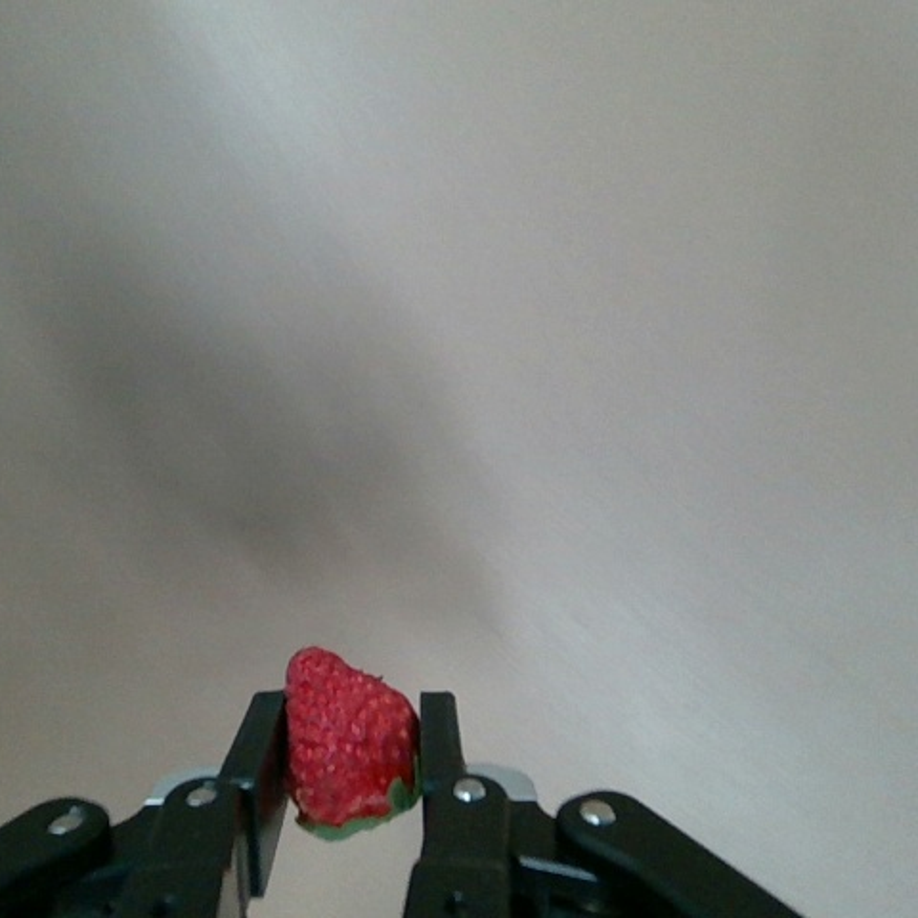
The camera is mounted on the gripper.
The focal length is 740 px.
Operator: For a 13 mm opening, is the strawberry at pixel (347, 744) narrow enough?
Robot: No
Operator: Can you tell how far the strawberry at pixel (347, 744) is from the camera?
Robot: I'd say 13 cm.
